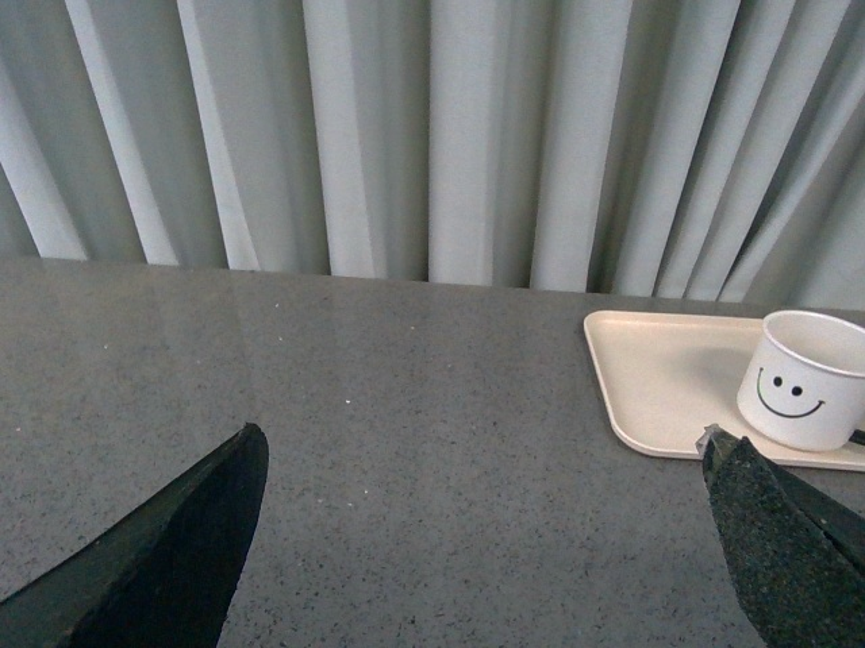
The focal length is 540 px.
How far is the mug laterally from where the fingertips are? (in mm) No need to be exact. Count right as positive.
272
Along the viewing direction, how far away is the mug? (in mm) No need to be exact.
406
